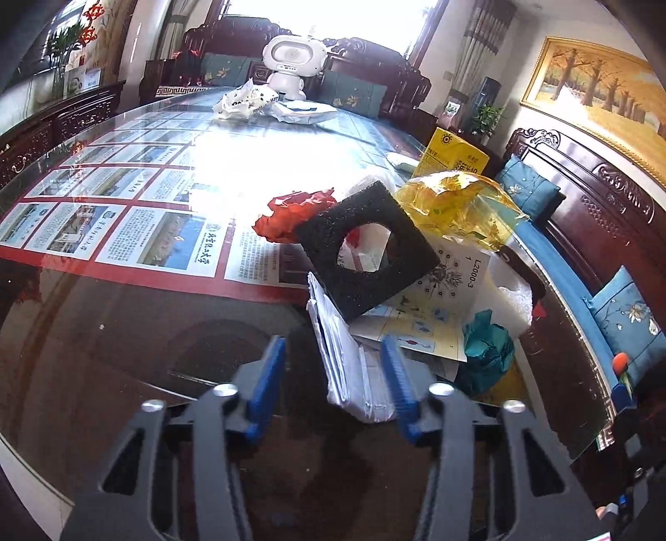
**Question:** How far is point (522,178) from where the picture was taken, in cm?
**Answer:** about 122.6 cm

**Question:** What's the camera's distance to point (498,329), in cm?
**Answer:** about 13.8 cm

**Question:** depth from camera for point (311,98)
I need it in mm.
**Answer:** about 1636 mm

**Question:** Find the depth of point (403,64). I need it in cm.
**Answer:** about 151.7 cm

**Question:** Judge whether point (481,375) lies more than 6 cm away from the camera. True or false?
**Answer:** true

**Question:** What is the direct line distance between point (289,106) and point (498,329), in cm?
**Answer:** about 60.5 cm

